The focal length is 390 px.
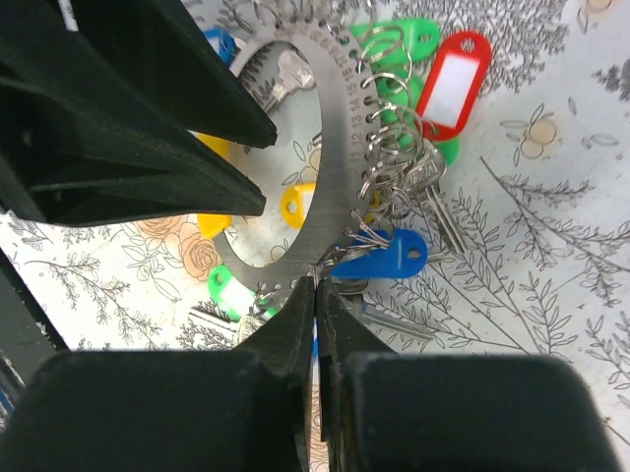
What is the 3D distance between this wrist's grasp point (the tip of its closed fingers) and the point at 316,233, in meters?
0.024

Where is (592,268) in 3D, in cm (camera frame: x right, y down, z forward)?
(10.8, 1.1, 15.1)

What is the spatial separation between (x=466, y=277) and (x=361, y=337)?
0.094 meters

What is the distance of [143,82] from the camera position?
151 mm

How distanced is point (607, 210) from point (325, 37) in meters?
0.137

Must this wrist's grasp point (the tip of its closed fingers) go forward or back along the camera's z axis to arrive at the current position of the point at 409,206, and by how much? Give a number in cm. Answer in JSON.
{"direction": "forward", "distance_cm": 1.9}

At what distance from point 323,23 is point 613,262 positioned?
158 mm

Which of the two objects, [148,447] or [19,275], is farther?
[19,275]

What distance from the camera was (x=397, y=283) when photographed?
6.88 inches

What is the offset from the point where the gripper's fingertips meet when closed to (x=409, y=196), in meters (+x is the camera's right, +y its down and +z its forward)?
(0.040, -0.038, 0.016)

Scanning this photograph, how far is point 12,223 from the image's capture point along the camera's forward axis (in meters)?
0.252

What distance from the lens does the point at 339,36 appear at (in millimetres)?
167

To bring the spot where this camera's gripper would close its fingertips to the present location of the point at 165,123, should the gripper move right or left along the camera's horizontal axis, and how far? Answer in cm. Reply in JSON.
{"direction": "left", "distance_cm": 4.7}

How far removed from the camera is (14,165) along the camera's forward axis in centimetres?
11.0

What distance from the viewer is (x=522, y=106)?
157 millimetres

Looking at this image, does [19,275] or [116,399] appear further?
[19,275]

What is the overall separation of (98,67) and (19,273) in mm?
216

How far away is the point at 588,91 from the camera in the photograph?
0.149m

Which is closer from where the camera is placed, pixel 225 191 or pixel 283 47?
pixel 225 191

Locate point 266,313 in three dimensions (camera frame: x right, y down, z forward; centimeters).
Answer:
(-2.5, 3.4, 18.1)

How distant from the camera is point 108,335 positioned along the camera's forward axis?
229 millimetres

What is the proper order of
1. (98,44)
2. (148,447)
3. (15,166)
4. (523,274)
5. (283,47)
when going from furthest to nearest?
(283,47)
(523,274)
(98,44)
(15,166)
(148,447)

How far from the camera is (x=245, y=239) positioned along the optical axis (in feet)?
0.649

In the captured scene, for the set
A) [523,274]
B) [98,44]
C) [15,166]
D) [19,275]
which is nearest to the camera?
[15,166]

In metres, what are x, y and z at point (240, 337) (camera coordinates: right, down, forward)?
(-0.040, 0.050, 0.199)

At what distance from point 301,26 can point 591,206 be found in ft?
0.484

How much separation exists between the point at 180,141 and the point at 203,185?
0.021 meters
